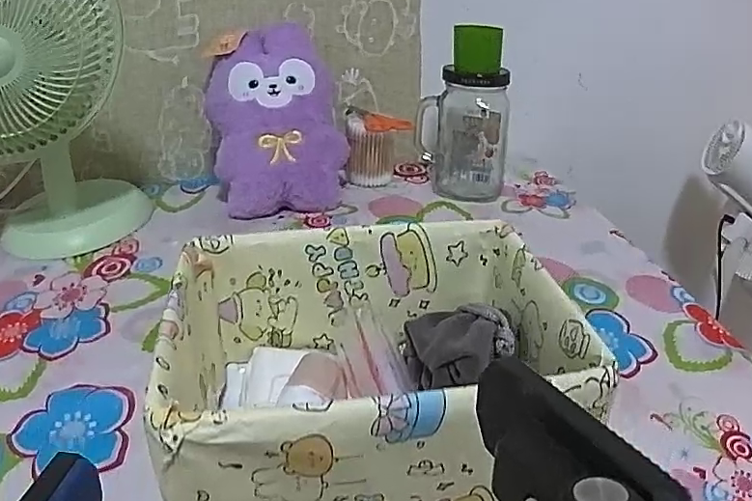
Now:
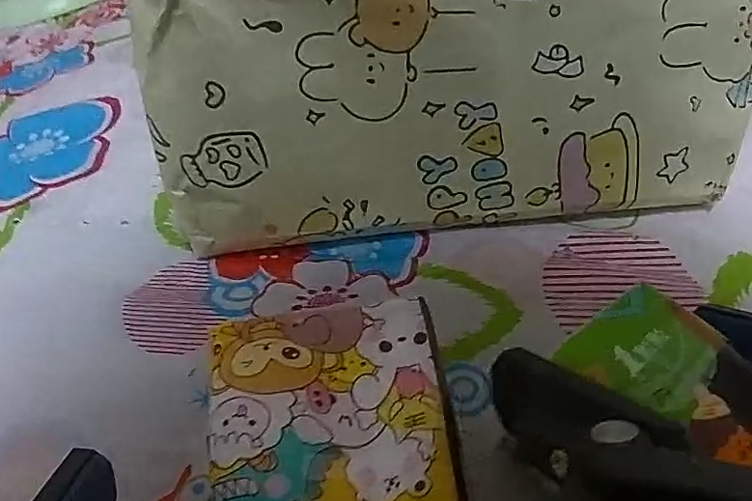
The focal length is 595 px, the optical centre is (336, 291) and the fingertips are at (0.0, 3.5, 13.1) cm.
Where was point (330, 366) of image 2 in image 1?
out of view
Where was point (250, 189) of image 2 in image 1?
out of view
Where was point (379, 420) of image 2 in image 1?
out of view
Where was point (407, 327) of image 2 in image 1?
out of view
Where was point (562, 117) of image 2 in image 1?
[431, 493]
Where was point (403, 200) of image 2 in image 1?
out of view
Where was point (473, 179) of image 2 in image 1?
out of view
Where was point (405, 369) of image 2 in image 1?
out of view
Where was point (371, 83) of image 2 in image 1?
[298, 489]
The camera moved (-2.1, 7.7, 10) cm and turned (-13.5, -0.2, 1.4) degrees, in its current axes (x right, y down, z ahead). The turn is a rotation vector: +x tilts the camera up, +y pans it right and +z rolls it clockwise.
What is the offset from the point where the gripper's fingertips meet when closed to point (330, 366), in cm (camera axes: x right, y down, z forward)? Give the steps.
In image 1: out of view, so can't triangulate
Depth ~ 12.3 cm
Right of the camera = (x - centre x) * depth / focal length = (330 - 336) * 12.3 / 595 = -0.1 cm
Down from the camera = (y - centre y) * depth / focal length = (366 - 291) * 12.3 / 595 = 1.6 cm
Offset = (right, down, depth) - fingertips = (-0.1, 1.6, 12.3) - (0.0, 3.5, 13.1) = (-0.1, -1.9, -0.8) cm
If I closed now, would that point be between the fingertips? no
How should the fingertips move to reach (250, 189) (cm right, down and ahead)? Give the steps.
In image 1: out of view, so can't triangulate
Depth ~ 16.2 cm
Right of the camera = (x - centre x) * depth / focal length = (250 - 336) * 16.2 / 595 = -2.3 cm
Down from the camera = (y - centre y) * depth / focal length = (189 - 291) * 16.2 / 595 = -2.8 cm
Offset = (right, down, depth) - fingertips = (-2.3, -2.8, 16.2) - (0.0, 3.5, 13.1) = (-2.3, -6.3, 3.1) cm
If I closed now, would that point be between the fingertips? no
